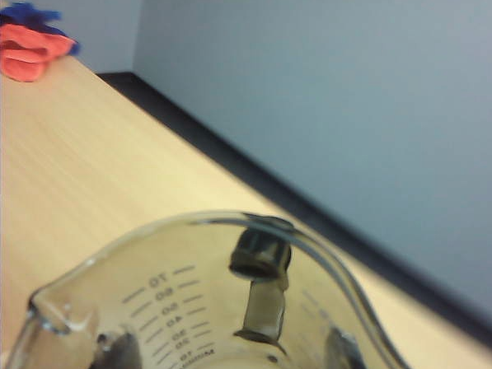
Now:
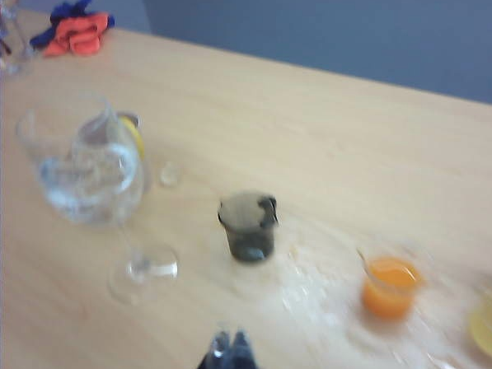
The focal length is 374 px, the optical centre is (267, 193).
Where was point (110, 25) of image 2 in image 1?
[70, 53]
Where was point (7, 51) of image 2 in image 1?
out of view
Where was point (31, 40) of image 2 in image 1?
out of view
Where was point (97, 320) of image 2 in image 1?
out of view
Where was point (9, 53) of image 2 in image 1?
out of view
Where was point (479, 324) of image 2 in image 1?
out of view
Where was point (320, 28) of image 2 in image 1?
[305, 126]
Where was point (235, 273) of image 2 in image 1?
out of view
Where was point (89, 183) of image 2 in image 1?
out of view
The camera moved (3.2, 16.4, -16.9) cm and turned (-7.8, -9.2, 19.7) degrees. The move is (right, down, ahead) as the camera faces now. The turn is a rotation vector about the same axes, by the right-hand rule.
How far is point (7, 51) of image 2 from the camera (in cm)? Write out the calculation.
Same point in image 1: out of view, so can't triangulate
Depth ≈ 87.8 cm
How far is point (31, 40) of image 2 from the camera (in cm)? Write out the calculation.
Same point in image 1: out of view, so can't triangulate
Depth ≈ 89.1 cm
